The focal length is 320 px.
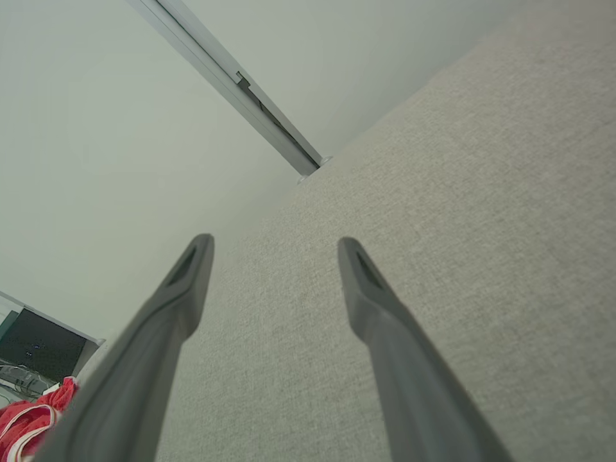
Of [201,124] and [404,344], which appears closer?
[404,344]

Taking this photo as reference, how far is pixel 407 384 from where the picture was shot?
0.212 ft

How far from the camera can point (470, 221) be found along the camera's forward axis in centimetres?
20.6

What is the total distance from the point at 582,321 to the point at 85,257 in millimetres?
1032

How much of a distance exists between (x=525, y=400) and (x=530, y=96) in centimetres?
21.4

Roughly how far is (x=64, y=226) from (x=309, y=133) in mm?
690

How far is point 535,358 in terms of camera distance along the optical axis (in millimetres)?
143

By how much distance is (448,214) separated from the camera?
21.9 centimetres

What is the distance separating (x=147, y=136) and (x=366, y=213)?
1.922ft

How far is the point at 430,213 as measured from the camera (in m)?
0.230

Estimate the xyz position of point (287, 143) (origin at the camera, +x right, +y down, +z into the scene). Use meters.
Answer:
(-0.048, -0.196, 0.692)

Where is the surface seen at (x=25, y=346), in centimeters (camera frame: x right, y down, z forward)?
(-163.7, 67.2, 163.2)

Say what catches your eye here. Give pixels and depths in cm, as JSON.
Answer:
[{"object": "garment", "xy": [8, 430], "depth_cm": 36.3}]

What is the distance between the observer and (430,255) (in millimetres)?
208

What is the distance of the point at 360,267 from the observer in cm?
9.2

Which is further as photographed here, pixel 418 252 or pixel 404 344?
pixel 418 252

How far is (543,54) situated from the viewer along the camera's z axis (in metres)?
0.265

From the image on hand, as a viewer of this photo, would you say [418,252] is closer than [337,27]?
Yes
